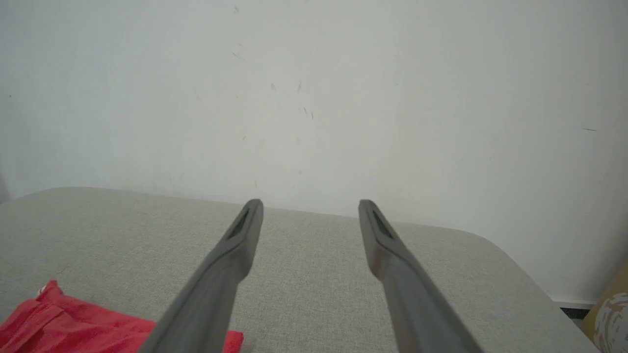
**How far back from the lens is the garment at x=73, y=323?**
0.228 meters.

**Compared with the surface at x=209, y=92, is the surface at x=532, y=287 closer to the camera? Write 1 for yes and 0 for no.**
1

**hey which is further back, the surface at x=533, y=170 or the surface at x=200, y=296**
The surface at x=533, y=170.

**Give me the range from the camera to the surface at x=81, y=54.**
0.623 meters.

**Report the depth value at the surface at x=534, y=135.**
0.545 meters.

